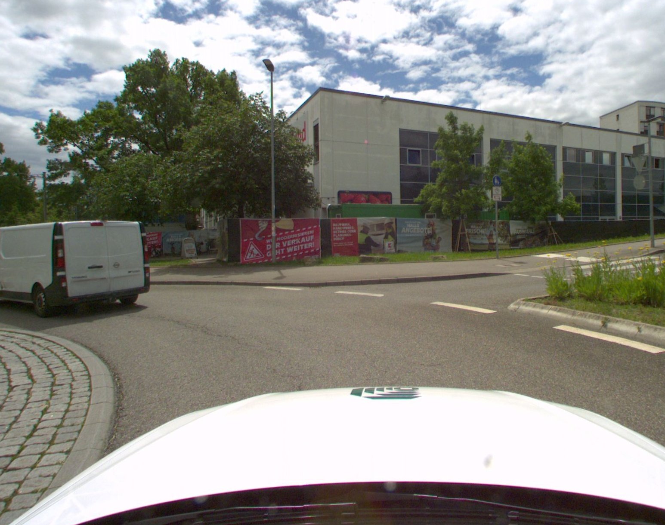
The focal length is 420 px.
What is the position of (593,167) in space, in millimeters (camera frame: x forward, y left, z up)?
(34425, -23407, 8365)

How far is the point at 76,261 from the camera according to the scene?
869 cm

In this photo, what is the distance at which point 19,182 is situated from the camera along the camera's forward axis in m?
80.4

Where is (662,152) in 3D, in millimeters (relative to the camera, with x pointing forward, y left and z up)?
(37574, -32949, 10739)

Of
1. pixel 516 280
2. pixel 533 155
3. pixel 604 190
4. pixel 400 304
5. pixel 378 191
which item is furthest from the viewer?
pixel 604 190

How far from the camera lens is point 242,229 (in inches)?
735

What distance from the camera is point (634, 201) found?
36.6 metres

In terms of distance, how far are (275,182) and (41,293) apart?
33.2ft

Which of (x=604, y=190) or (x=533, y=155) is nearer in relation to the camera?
(x=533, y=155)

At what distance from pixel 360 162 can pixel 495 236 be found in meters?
9.74

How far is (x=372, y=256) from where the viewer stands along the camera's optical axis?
17253 millimetres

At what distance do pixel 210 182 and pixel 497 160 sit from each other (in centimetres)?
1391

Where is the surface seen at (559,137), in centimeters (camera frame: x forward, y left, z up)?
(3264, -1919, 1037)

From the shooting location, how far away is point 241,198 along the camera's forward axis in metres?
17.8

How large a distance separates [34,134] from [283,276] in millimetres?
29631

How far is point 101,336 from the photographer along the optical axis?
24.1 ft

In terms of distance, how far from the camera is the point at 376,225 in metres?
20.5

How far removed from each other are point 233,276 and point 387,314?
26.0 feet

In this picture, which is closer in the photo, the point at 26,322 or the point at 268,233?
the point at 26,322

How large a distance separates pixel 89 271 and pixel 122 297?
81 cm

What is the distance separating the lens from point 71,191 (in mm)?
34425

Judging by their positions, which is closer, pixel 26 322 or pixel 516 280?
pixel 26 322

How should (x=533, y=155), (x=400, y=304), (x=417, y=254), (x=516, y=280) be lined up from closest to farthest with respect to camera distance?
1. (x=400, y=304)
2. (x=516, y=280)
3. (x=417, y=254)
4. (x=533, y=155)
